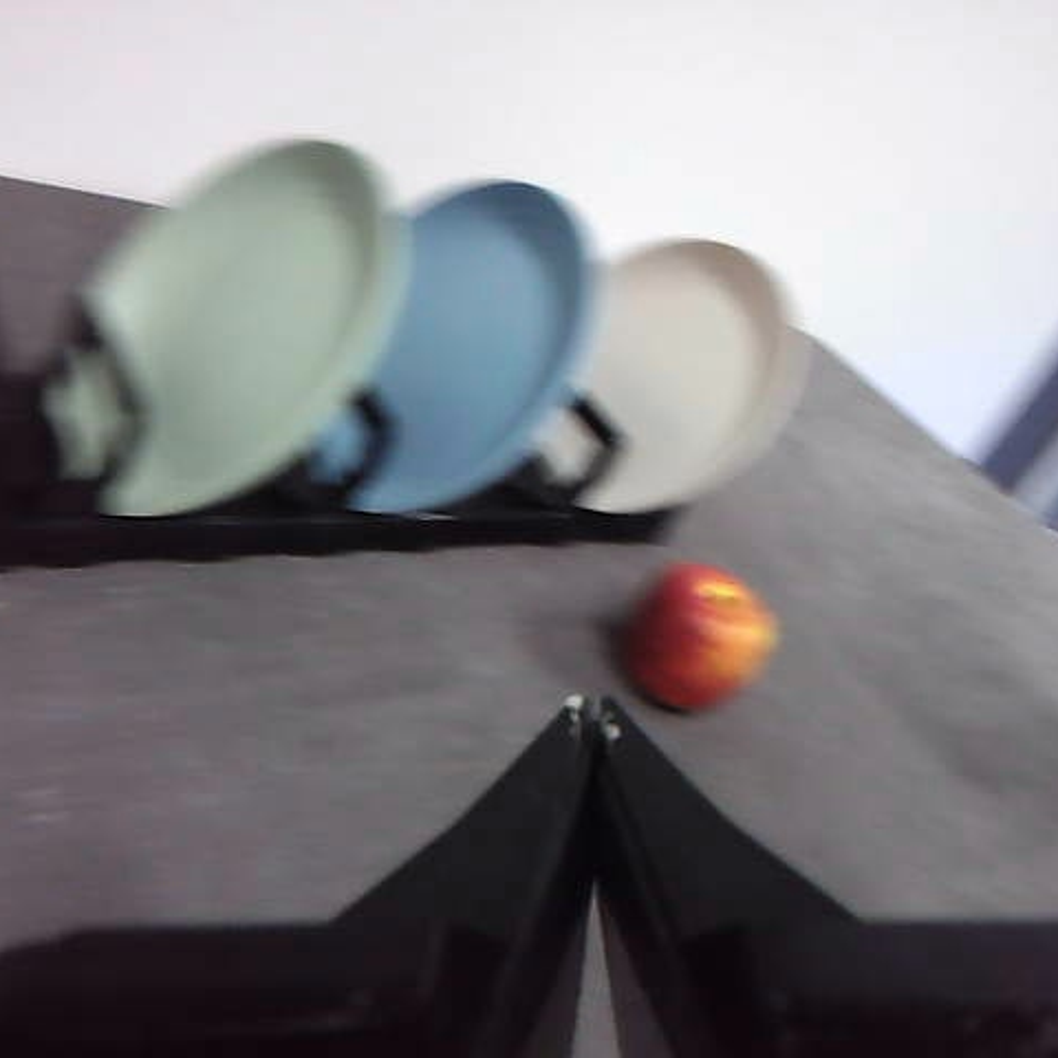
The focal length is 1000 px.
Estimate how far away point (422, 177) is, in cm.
86.4
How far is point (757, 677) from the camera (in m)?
0.600
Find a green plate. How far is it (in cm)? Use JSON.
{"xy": [245, 318], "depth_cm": 50.0}
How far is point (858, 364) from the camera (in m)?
1.310
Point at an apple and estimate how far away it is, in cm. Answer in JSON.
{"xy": [702, 635], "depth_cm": 50.9}
